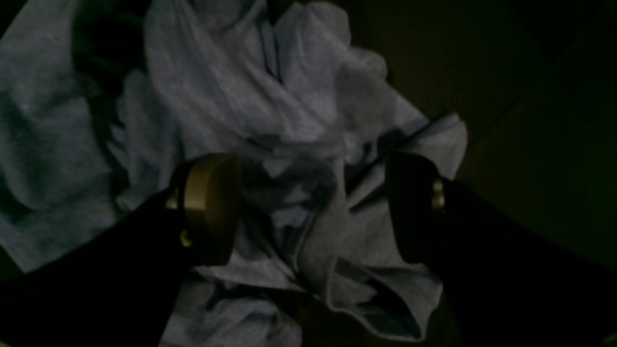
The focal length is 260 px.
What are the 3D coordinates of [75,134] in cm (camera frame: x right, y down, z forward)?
(-14.3, -2.4, 16.0)

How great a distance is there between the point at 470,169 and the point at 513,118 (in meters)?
0.05

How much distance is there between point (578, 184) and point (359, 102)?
192 millimetres

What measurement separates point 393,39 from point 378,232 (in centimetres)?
14.1

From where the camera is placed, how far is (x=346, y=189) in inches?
7.52

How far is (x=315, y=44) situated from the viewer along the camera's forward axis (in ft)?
0.55

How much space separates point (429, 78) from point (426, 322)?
18.2cm

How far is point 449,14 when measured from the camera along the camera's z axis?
195 millimetres

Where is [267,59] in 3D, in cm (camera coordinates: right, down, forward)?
(-2.7, -7.5, 17.3)

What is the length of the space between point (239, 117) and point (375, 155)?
3.89 inches

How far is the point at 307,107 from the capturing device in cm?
17.8

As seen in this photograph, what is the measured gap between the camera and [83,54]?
0.16 m

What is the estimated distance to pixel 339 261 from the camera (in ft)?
0.62

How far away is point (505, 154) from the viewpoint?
204mm

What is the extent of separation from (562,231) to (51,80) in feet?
1.23

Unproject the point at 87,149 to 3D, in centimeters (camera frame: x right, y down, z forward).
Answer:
(-13.7, -1.5, 16.2)

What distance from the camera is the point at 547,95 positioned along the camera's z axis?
8.05 inches

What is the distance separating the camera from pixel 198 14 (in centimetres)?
15.6

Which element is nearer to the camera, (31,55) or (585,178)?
(31,55)
